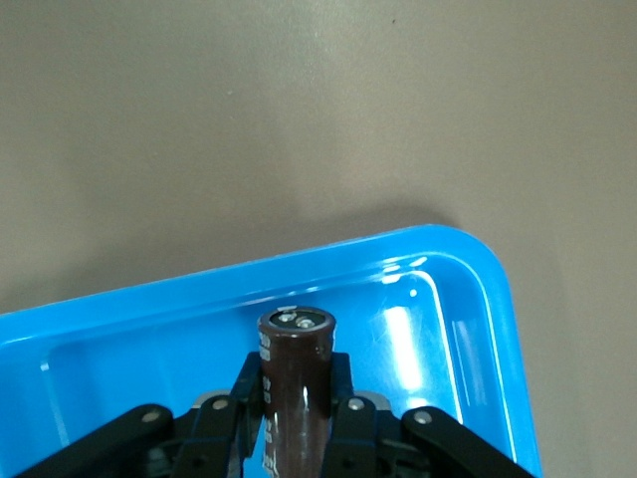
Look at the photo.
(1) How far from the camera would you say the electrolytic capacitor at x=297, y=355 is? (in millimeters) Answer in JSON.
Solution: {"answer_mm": 135}
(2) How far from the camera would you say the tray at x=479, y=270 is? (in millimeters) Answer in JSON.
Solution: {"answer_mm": 170}
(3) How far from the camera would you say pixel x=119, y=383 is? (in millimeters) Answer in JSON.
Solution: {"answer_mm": 207}
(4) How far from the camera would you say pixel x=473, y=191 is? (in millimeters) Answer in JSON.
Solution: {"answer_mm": 201}
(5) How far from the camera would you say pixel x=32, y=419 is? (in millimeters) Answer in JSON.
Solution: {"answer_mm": 196}
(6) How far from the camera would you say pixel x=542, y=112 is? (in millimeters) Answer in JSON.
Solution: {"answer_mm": 197}
